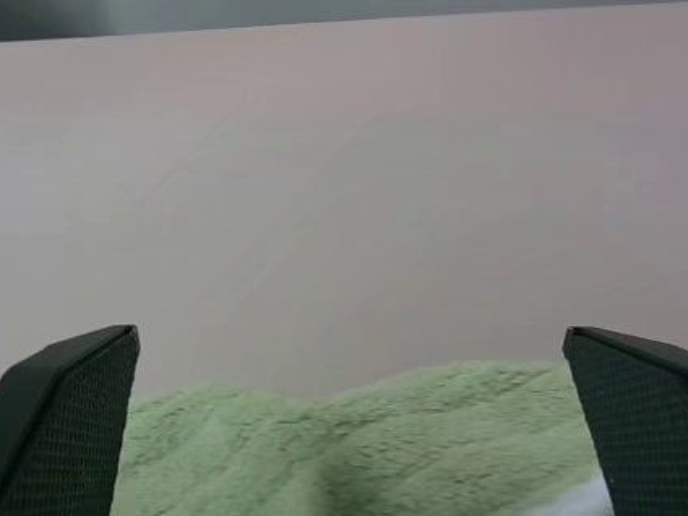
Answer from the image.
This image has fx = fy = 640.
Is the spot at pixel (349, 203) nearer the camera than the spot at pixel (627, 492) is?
No
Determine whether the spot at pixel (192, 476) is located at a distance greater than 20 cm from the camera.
No
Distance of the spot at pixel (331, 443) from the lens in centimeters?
Approx. 13.6 cm
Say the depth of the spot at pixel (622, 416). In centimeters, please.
Approx. 9.0 cm
